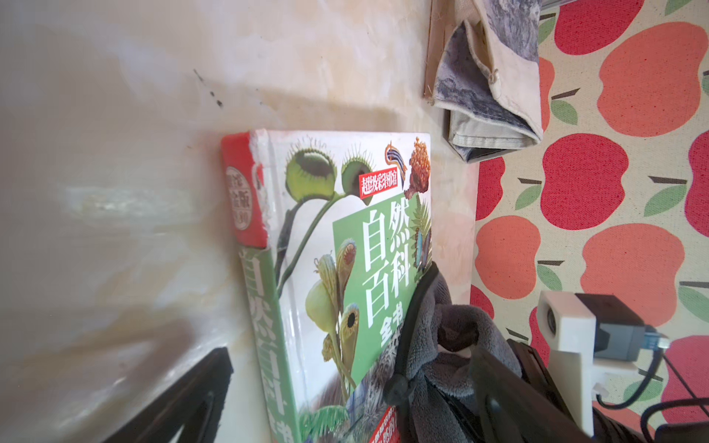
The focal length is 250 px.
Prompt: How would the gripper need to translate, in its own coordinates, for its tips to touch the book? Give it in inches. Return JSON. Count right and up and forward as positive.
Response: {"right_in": -0.4, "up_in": 1.7, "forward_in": 1.9}

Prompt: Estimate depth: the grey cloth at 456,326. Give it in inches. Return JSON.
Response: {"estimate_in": 8.2}

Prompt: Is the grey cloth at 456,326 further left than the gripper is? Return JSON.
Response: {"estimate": false}

